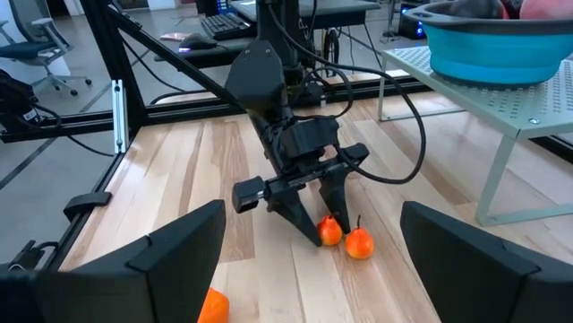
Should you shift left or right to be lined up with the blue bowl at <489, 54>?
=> Right, that's it.
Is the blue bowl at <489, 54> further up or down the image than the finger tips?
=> In the image, the blue bowl at <489, 54> appears further up.
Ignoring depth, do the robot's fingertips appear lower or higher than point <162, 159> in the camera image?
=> In the camera image, the robot's fingertips appear lower than point <162, 159>.
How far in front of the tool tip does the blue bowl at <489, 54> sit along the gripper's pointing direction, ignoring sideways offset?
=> Approx. 0.252 m.
